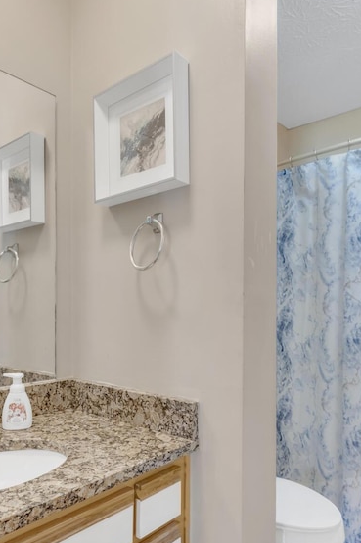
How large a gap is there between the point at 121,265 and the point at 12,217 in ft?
1.45

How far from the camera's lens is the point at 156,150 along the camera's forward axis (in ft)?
4.10

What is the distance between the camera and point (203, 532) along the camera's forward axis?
1.08 meters

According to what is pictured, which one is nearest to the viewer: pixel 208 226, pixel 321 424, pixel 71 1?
pixel 208 226

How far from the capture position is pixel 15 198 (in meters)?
1.48

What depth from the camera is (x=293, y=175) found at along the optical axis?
2.46 meters

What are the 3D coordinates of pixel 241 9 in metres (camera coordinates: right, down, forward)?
(0.15, -0.65, 1.16)

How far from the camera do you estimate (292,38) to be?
6.86ft

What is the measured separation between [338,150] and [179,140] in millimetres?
1501

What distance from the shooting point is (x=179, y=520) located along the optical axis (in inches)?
42.2

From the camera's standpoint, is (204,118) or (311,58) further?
(311,58)

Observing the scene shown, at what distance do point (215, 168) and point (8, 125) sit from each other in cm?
78

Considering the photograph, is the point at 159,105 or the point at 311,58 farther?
the point at 311,58

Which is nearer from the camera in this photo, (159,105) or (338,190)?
(159,105)

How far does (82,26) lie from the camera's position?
1.63 m

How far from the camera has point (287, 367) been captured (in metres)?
2.33

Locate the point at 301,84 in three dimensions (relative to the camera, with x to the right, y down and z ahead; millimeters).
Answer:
(647, -979, 2429)

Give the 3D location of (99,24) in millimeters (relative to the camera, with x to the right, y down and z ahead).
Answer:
(-289, -844, 1563)

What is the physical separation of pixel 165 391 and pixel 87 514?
1.45 ft

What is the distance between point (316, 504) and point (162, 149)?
1.49m

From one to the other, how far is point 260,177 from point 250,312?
0.37 m

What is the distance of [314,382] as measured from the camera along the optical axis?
88.0 inches

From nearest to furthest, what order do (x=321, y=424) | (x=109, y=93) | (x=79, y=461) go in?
(x=79, y=461)
(x=109, y=93)
(x=321, y=424)
